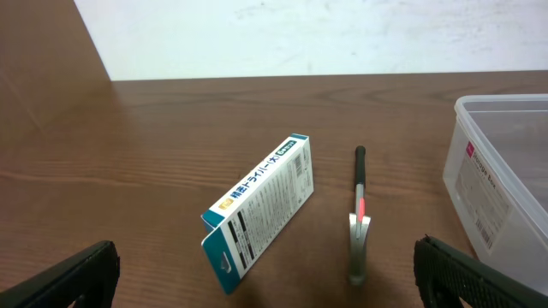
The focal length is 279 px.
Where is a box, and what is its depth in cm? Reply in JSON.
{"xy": [261, 209], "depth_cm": 24.6}
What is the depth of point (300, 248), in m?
0.27
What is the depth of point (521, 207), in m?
0.17
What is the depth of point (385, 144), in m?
0.39
